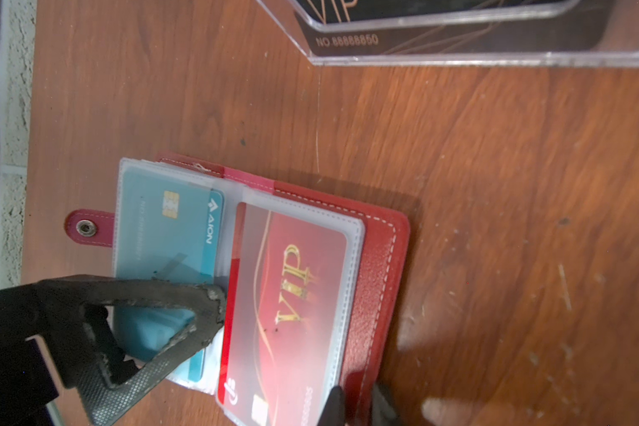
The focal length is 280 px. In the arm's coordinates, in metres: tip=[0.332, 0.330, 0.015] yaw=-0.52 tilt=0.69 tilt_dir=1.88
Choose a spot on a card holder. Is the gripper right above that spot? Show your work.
Card holder: pixel (377, 264)
Where the gripper would land: (354, 401)
Gap right in the picture ≈ 0.010 m
Gap up in the picture ≈ 0.044 m
Picture right, in the arm's axes = (cos(yaw), sin(yaw)) = (cos(-0.52), sin(-0.52)) = (0.868, -0.497)
Picture up, in the arm's axes = (-sin(yaw), cos(yaw)) = (0.497, 0.868)
Move = gap right × picture right + gap up × picture up = 0.010 × (0.868, -0.497) + 0.044 × (0.497, 0.868) = (0.031, 0.033) m
Target = tip + move = (0.332, 0.330) + (0.031, 0.033) = (0.363, 0.363) m
Length of the move = √(0.031² + 0.033²) = 0.045 m
Lined up (within 0.02 m)? 0.045 ≥ 0.02, so no
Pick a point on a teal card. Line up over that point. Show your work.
Teal card: pixel (167, 229)
Where the gripper would land: (354, 401)
Gap right in the picture ≈ -0.092 m
Gap up in the picture ≈ 0.054 m
Picture right, in the arm's axes = (cos(yaw), sin(yaw)) = (cos(-0.52), sin(-0.52)) = (0.868, -0.497)
Picture up, in the arm's axes = (-sin(yaw), cos(yaw)) = (0.497, 0.868)
Move = gap right × picture right + gap up × picture up = -0.092 × (0.868, -0.497) + 0.054 × (0.497, 0.868) = (-0.053, 0.093) m
Target = tip + move = (0.332, 0.330) + (-0.053, 0.093) = (0.279, 0.423) m
Length of the move = √((-0.053)² + 0.093²) = 0.107 m
Lined up already (within 0.02 m)? 0.107 ≥ 0.02, so no
